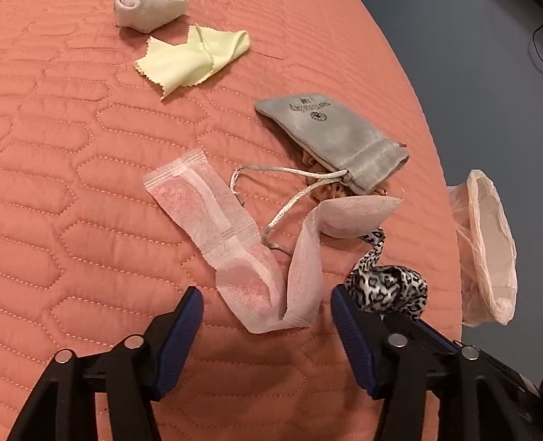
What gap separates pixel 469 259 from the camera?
0.807 ft

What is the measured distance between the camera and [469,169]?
0.628m

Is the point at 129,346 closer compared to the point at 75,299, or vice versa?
the point at 129,346

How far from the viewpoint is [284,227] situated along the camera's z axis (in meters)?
0.145

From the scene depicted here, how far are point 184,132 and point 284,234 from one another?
0.259 feet

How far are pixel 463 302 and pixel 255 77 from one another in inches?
13.88

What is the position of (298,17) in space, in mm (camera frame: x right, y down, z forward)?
(31, -218, 218)

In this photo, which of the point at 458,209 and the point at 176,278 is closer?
the point at 176,278

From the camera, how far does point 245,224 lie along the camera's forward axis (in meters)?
0.131

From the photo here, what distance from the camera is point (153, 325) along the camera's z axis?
0.082 metres

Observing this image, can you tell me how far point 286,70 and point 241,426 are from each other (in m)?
0.239

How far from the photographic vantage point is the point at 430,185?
0.785 feet

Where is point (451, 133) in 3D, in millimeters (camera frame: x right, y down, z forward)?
(605, -289, 687)

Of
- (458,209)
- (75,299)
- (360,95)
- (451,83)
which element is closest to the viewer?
(75,299)

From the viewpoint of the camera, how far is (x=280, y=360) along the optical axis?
12.4 cm

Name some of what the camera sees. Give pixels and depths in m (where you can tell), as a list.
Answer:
- salmon quilt (50, 199): 0.093 m
- white gauze strip (220, 238): 0.125 m
- yellow cloth (190, 59): 0.133 m
- grey pouch (330, 136): 0.164 m
- rolled grey sock (150, 1)

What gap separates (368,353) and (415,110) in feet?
1.064

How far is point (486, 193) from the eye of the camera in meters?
0.349
